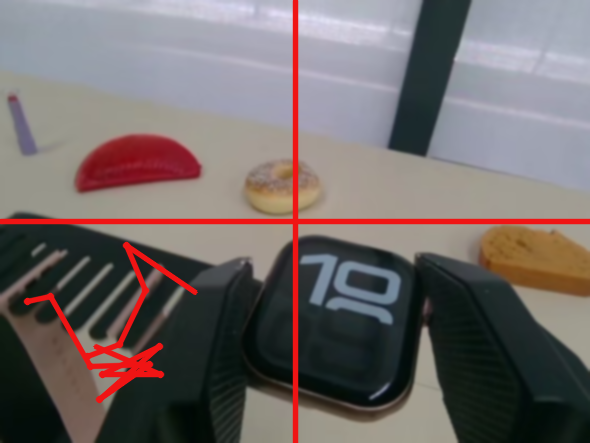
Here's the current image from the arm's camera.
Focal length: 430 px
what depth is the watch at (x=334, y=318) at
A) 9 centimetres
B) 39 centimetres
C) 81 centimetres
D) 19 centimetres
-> A
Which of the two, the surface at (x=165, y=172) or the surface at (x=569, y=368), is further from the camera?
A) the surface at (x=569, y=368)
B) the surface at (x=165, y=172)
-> B
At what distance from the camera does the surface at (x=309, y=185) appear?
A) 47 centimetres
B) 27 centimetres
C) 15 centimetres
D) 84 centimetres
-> A
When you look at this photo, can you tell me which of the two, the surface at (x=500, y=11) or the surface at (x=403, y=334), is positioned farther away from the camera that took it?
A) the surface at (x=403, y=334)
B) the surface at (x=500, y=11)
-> B
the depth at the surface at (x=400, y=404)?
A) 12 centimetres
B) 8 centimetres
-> B
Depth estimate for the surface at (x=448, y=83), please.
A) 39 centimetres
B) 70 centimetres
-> B
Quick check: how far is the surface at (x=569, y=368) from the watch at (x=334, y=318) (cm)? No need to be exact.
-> 4 centimetres
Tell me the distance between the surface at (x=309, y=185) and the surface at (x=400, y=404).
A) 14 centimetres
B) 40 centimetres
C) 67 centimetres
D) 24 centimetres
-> B
